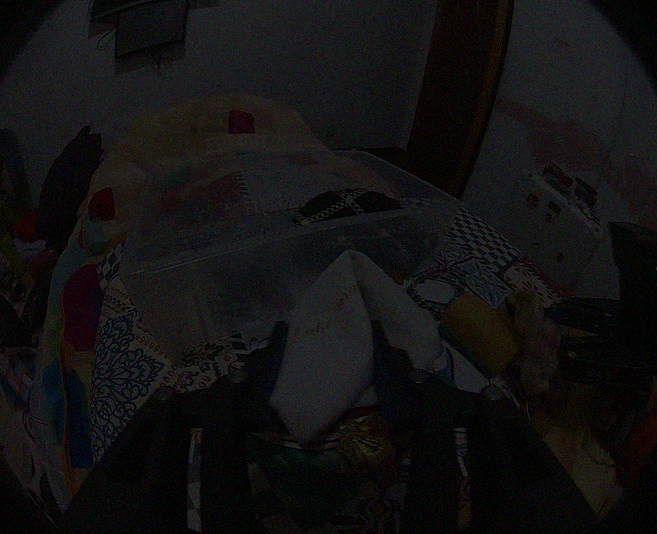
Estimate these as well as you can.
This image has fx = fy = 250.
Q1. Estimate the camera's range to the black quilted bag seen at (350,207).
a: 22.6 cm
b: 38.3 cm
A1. a

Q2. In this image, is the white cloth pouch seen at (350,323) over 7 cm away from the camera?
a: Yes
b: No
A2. a

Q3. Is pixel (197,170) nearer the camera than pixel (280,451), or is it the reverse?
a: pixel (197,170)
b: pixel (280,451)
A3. b

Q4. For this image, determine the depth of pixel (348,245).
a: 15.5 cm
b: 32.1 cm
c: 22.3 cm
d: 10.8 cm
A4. a

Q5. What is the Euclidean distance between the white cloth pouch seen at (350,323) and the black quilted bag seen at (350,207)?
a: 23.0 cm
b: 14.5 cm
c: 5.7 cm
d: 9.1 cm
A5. b

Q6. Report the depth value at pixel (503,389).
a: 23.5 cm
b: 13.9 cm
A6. b

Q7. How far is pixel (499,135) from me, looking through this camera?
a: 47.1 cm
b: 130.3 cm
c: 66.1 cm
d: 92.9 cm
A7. d

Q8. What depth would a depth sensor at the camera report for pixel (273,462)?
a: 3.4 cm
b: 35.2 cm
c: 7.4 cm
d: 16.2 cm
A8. c

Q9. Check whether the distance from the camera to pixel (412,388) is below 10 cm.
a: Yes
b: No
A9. a

